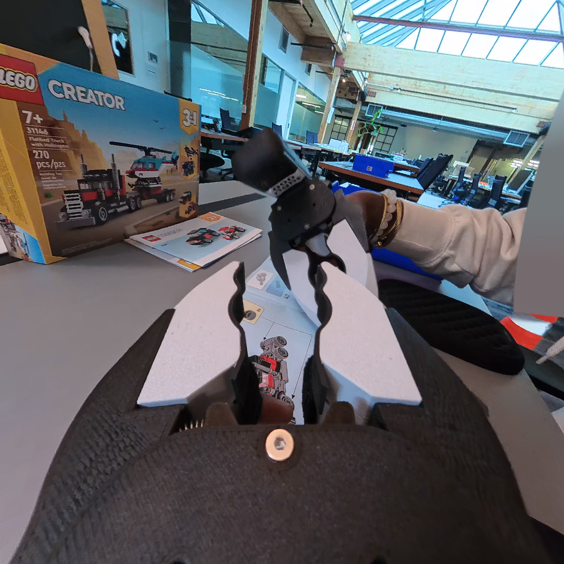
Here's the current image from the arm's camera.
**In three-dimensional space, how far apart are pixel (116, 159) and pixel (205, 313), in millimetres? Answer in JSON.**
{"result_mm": 315}

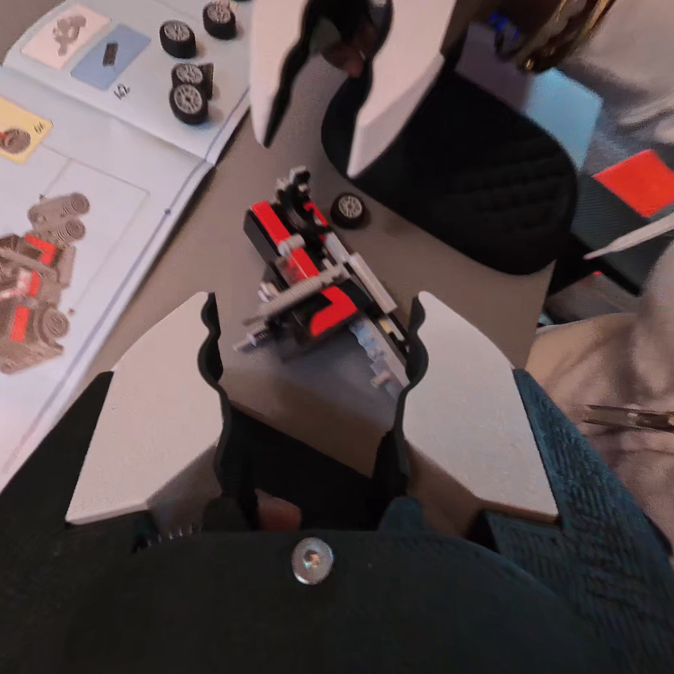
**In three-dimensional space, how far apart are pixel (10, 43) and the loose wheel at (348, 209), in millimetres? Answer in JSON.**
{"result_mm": 216}

